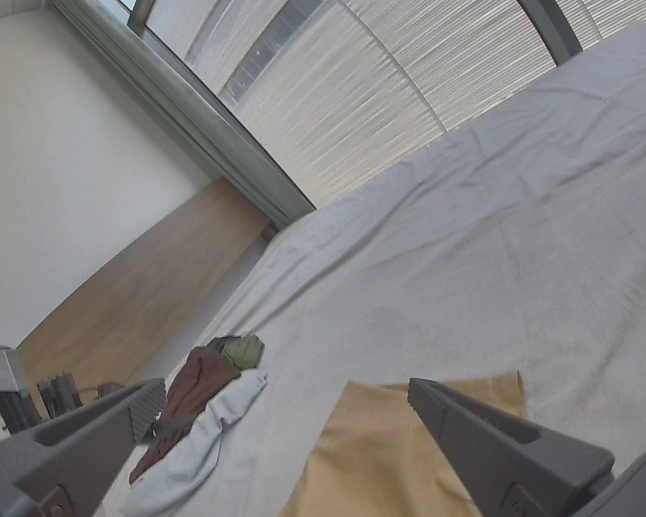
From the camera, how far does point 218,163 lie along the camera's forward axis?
1305 millimetres

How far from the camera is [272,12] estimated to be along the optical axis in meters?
0.896

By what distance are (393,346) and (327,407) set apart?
0.125m

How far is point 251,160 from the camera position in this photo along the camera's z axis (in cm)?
126.2

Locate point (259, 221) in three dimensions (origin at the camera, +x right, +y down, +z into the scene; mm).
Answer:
(-357, -210, 1454)

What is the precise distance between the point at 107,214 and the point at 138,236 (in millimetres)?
178

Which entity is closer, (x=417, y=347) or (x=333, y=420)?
(x=333, y=420)

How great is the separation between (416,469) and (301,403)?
240mm

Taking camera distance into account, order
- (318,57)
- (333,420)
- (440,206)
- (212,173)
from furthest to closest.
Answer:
(212,173), (318,57), (440,206), (333,420)

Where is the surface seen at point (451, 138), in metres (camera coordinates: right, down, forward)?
(0.442, -0.395, 0.805)

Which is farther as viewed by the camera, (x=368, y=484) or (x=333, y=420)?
(x=333, y=420)

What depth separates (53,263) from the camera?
0.704 meters

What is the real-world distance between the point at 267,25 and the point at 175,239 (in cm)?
109.9

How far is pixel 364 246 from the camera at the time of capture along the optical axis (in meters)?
0.648

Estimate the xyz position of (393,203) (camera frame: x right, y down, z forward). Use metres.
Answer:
(0.201, -0.152, 0.729)

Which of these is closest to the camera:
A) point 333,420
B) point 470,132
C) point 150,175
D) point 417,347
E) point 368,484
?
point 368,484

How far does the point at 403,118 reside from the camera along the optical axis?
1046 mm

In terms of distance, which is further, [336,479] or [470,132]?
[470,132]

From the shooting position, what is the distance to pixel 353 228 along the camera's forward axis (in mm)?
802

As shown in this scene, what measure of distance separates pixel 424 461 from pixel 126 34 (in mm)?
1949

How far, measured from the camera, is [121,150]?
1060 mm

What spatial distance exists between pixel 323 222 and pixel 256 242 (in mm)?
515

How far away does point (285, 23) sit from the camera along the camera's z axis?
91.6 centimetres
